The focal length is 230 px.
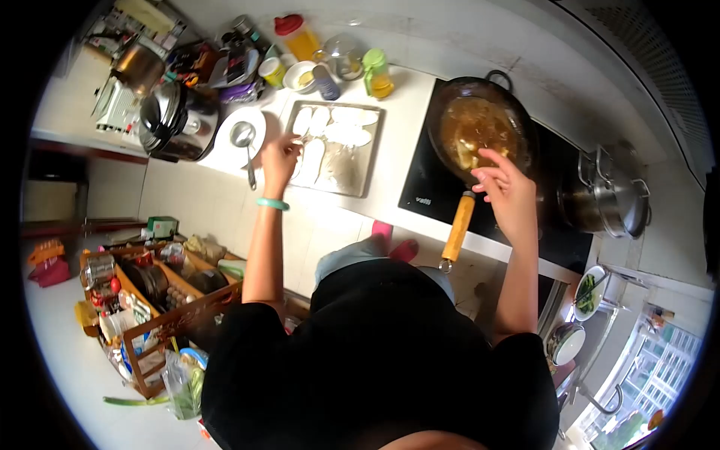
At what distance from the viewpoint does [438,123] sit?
0.535 metres

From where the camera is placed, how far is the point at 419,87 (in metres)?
0.624

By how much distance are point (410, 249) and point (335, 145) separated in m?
0.851

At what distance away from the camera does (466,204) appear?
448 millimetres

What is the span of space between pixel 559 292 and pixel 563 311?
8.7 centimetres

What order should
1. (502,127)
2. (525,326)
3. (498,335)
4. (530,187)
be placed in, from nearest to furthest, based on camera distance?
(530,187) < (525,326) < (498,335) < (502,127)

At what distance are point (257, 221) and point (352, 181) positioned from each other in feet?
1.087

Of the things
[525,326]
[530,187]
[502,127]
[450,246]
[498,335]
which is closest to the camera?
[530,187]

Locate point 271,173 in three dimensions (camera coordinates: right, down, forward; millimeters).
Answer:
(-180, -94, 386)

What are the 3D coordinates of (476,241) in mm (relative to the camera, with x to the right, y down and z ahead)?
(312, 48, 630)

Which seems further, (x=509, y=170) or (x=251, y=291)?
(x=251, y=291)

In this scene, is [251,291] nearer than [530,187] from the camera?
No

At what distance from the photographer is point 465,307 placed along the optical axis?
4.844ft

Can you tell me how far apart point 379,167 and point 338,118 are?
0.682 feet

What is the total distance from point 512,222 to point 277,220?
0.381m

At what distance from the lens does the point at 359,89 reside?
64.9 centimetres

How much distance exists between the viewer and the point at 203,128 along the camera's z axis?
65.0 centimetres

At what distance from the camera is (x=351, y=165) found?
0.653 m

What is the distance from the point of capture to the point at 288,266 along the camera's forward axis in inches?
59.91

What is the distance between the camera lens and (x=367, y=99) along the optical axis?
2.111 ft

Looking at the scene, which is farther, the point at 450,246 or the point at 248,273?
the point at 450,246

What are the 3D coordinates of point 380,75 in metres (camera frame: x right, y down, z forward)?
(0.028, -0.432, 0.563)

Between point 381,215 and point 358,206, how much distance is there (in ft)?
0.232
